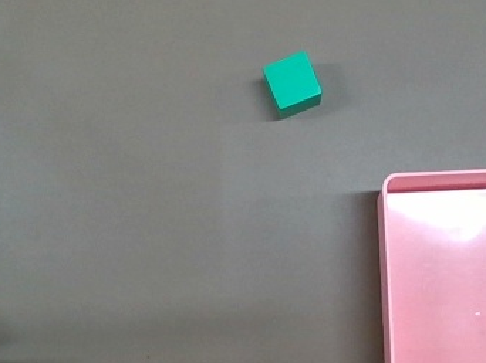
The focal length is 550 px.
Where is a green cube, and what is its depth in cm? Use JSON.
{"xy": [292, 80], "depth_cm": 58.5}
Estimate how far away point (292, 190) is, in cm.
63.6
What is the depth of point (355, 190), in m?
0.64
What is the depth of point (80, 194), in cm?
63.4
